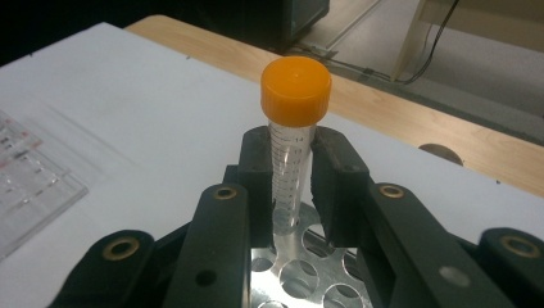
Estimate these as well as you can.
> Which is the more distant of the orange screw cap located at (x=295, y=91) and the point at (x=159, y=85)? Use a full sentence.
Measured from the camera, the farther of the orange screw cap located at (x=295, y=91) and the point at (x=159, y=85) is the point at (x=159, y=85).
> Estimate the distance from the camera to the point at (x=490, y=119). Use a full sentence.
By my estimate, the point at (x=490, y=119) is 132.2 cm from the camera.
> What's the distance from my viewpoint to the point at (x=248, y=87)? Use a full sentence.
From where the picture was taken, the point at (x=248, y=87) is about 35.7 cm away.
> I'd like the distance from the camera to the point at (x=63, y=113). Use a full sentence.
The picture puts the point at (x=63, y=113) at a depth of 32.7 cm.
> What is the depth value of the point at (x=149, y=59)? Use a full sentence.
In camera coordinates, the point at (x=149, y=59) has a depth of 39.9 cm.
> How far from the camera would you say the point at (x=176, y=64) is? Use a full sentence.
From the lens, the point at (x=176, y=64) is about 39.2 cm away.
